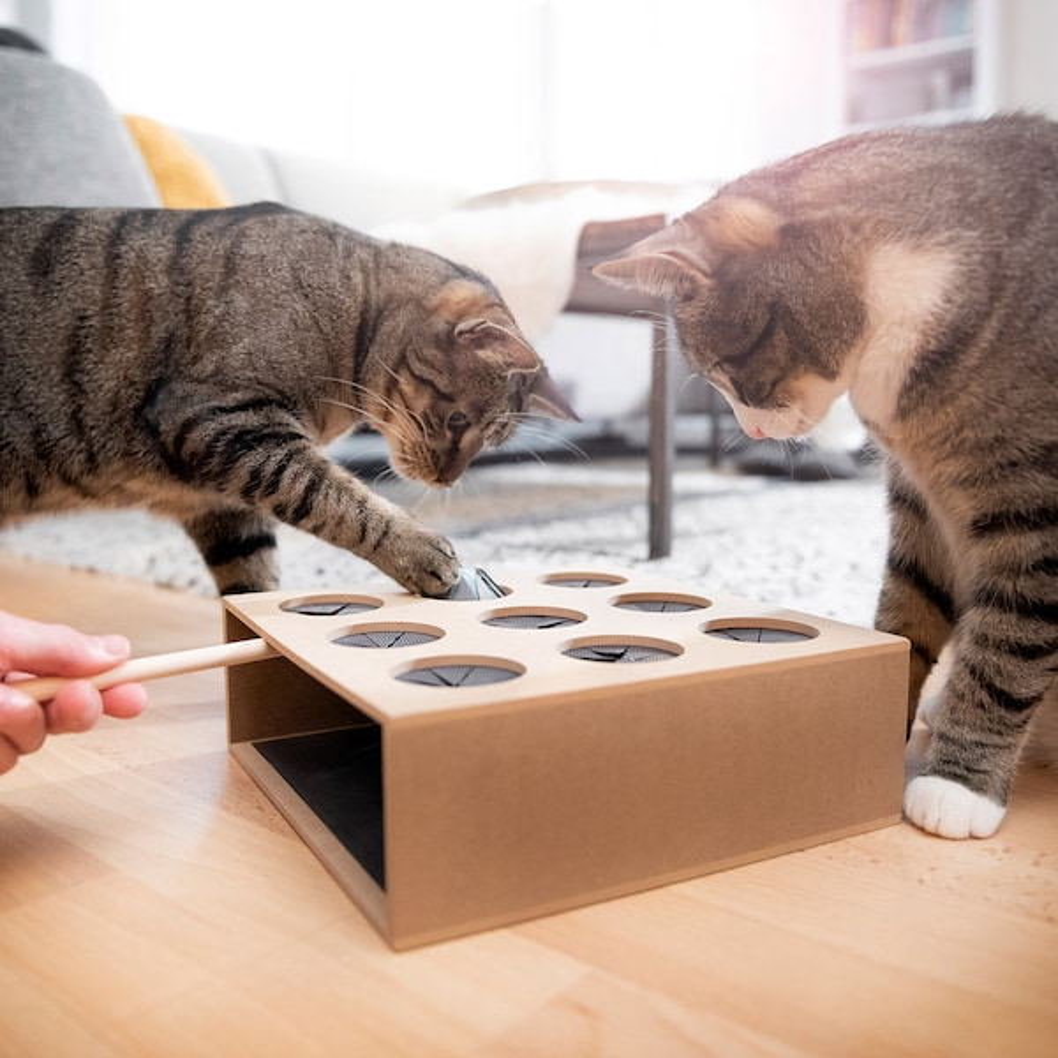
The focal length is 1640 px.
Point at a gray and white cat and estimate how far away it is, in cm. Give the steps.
Location: (924, 385)
Edge pixels: (840, 141), (998, 824)
Span in pixels = √((998 - 840)² + (824 - 141)²) = 701 px
Physical span ≈ 34.1 cm
Distance = focal length × physical span / span in pixels = 1640 × 34.1 / 701 = 79.8 cm
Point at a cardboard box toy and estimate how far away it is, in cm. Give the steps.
Location: (558, 741)
Edge pixels: (235, 746), (901, 730)
Span in pixels = √((901 - 235)² + (746 - 730)²) = 666 px
Physical span ≈ 28.9 cm
Distance = focal length × physical span / span in pixels = 1640 × 28.9 / 666 = 71.2 cm
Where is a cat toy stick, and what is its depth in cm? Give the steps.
Location: (224, 651)
Edge pixels: (23, 693), (496, 584)
Span in pixels = √((496 - 23)² + (693 - 584)²) = 485 px
Physical span ≈ 22.4 cm
Distance = focal length × physical span / span in pixels = 1640 × 22.4 / 485 = 75.7 cm
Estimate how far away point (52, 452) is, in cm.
99.9
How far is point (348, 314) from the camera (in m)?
1.025
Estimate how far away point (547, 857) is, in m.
0.670
